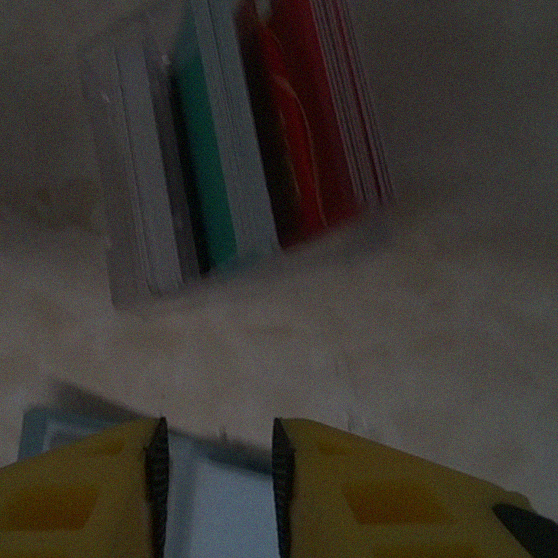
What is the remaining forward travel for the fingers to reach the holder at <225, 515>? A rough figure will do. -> roughly 8 cm
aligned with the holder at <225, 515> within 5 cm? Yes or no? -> no
